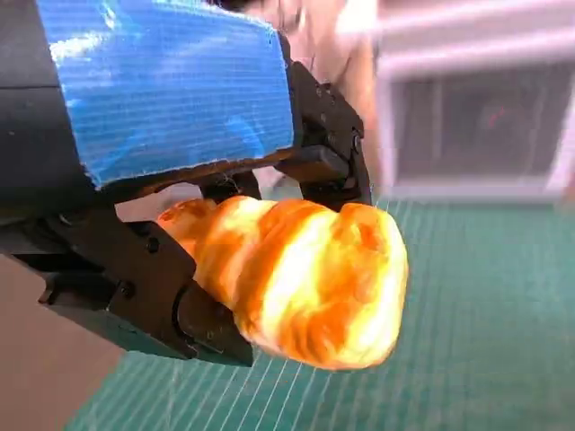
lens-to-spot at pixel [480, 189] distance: 133.3 centimetres
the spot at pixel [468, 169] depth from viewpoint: 130.2 centimetres
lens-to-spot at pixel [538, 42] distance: 74.4 centimetres
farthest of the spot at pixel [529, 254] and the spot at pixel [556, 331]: the spot at pixel [529, 254]
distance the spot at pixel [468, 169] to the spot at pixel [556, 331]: 124.8 centimetres
